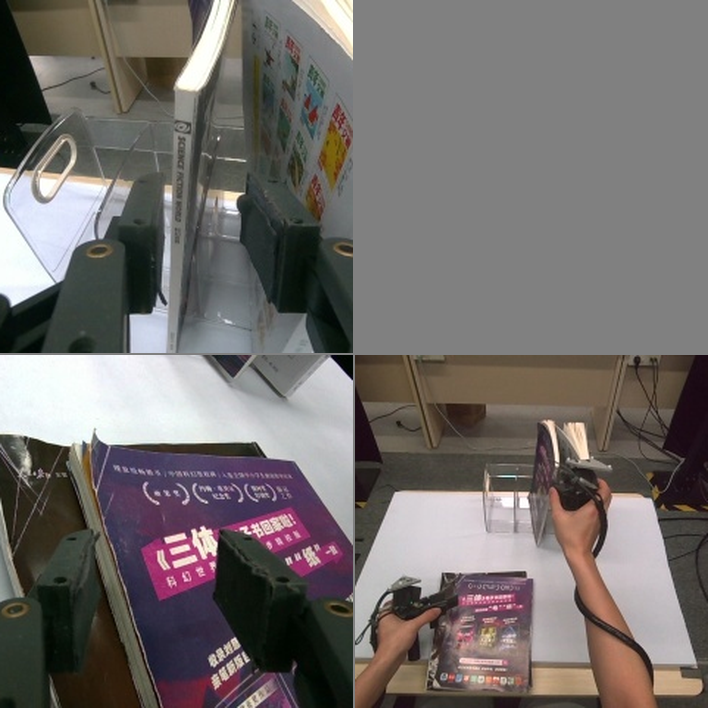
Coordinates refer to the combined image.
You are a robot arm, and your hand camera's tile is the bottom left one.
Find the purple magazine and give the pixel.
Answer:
[175, 623]

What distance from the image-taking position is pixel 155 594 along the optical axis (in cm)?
13.2

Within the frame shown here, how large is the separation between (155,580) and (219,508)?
0.070 meters

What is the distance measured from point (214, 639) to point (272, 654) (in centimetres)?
6.4

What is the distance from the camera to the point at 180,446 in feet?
0.697

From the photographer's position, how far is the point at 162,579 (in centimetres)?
13.8

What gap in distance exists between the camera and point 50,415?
0.580ft

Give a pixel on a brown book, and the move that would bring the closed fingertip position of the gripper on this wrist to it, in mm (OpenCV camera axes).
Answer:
(40, 510), offset (-52, -17, 19)

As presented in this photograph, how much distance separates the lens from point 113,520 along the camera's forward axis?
137mm

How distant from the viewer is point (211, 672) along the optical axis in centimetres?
12.9

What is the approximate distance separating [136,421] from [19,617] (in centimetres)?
17.9

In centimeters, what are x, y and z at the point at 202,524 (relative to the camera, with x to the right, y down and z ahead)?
(1.3, -0.3, 17.2)

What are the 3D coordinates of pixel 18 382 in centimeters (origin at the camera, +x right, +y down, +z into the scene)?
(-9.4, -8.9, 17.8)

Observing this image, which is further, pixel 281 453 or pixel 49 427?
pixel 281 453

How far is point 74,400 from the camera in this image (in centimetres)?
19.5

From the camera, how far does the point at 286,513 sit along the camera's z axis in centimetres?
21.9

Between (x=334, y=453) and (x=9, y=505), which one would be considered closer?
(x=9, y=505)

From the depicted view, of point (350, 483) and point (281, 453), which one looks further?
point (350, 483)
